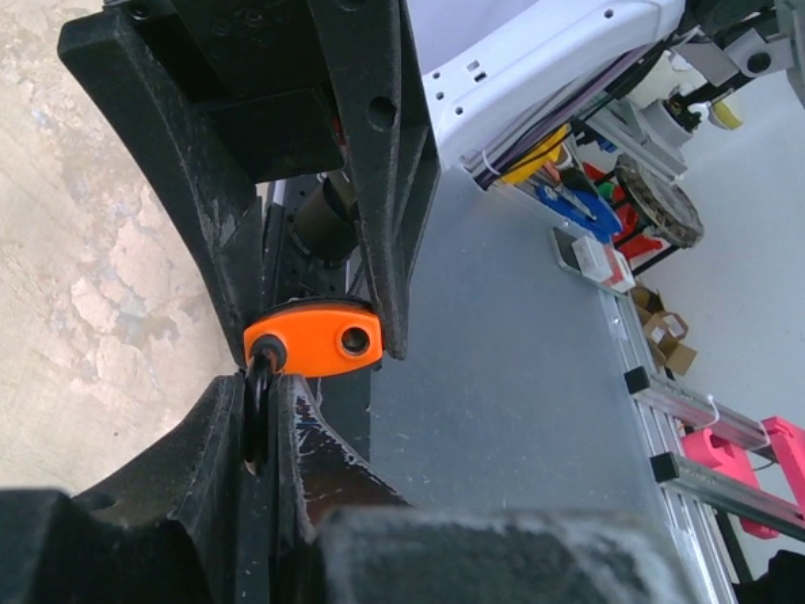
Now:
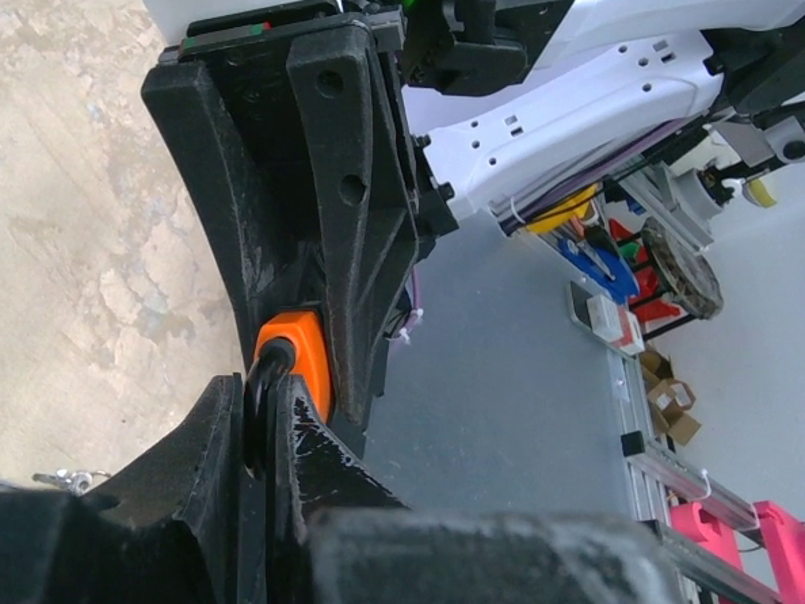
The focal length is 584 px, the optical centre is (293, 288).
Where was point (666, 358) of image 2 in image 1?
[654, 292]
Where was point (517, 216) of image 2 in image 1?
[490, 168]
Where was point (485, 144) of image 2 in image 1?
[450, 94]
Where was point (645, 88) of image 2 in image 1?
[607, 15]
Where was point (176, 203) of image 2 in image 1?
[141, 202]
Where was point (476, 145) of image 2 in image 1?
[440, 96]
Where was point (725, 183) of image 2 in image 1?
[692, 108]
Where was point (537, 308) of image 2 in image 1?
[523, 258]
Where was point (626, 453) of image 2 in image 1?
[632, 390]
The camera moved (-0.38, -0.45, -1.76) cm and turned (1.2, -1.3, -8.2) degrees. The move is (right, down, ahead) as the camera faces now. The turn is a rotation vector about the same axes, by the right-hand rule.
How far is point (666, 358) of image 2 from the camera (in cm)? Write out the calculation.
In image 1: (654, 292)
Lens distortion: small
With the camera's turn undone = (654, 292) rotated by (-1.2, 1.3, 8.2) degrees = (668, 358)
Parallax in x = 668 - 666 = 2 px, too small to triangulate
Depth ~ 273.7 cm
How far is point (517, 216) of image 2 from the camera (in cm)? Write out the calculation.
In image 1: (490, 168)
Lens distortion: small
With the camera's turn undone = (490, 168) rotated by (-1.2, 1.3, 8.2) degrees = (518, 210)
Parallax in y = 210 - 216 = -6 px, too small to triangulate
Depth ~ 81.4 cm
